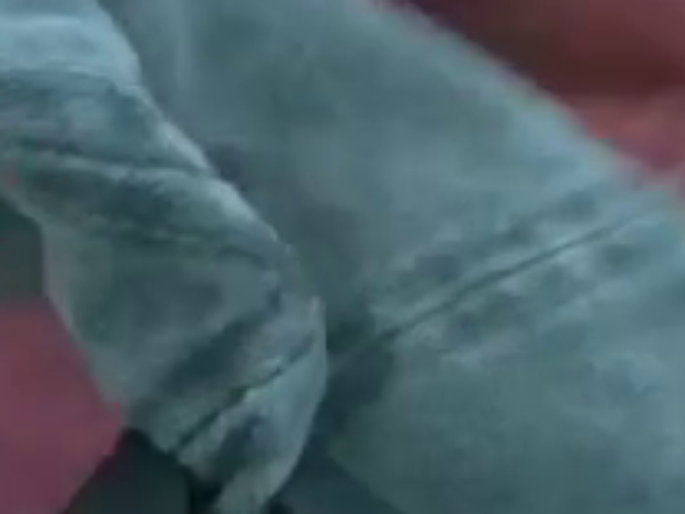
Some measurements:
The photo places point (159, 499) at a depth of eight centimetres.
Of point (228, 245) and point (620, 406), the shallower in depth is point (228, 245).
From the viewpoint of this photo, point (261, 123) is thirteen centimetres away.
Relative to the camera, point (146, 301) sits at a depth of ten centimetres.
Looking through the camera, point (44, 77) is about ten centimetres away.
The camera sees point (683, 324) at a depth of fourteen centimetres.
